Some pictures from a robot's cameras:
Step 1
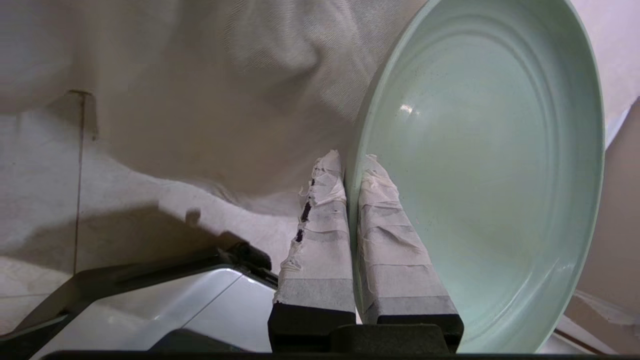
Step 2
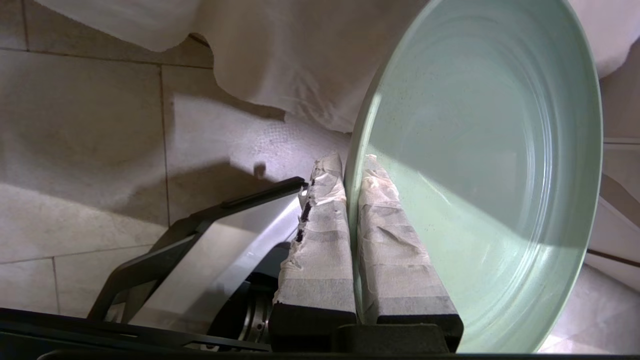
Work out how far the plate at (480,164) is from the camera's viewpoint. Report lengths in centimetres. Depth: 18.7cm.
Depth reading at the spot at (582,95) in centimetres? About 17.9cm.
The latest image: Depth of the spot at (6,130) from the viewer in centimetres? Close to 49.0cm.
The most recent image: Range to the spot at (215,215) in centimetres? Roughly 43.9cm from the viewpoint.
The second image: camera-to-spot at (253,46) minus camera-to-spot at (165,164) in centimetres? My estimate is -26.0cm.
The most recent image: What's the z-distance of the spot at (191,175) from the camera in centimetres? About 62.6cm from the camera.
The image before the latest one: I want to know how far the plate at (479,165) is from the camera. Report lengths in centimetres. The depth is 18.3cm.
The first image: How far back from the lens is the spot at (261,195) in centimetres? Approximately 34.0cm.
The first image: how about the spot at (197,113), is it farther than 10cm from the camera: yes
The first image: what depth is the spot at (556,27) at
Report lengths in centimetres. Approximately 16.5cm.
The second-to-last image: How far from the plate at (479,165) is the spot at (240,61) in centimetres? Best guess: 14.5cm.
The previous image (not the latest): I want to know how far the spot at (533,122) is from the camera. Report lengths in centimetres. It's about 19.0cm away.
